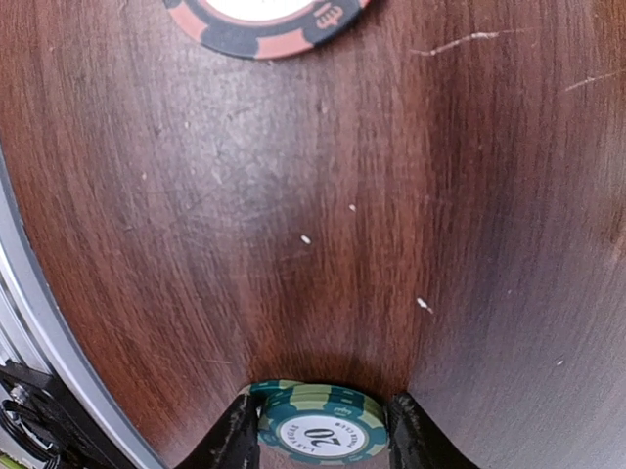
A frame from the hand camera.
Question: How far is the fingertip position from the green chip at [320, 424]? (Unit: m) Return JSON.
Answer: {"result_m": 0.007}

